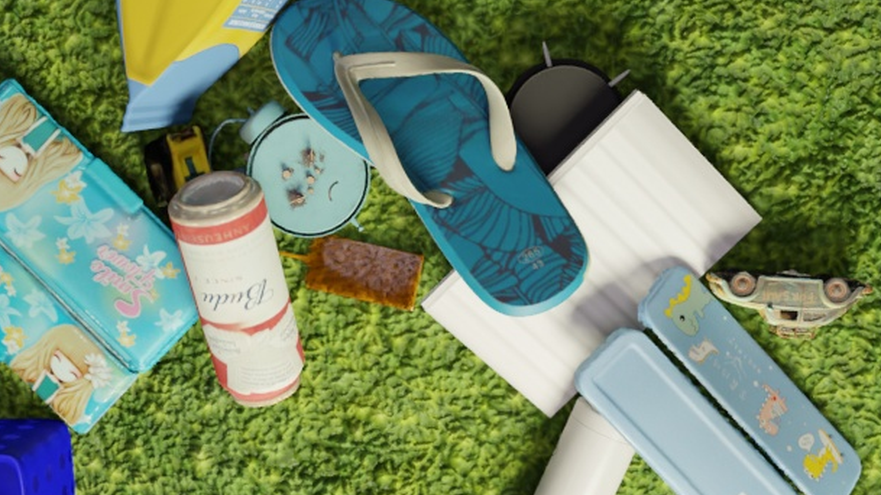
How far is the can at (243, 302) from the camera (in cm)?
94.8
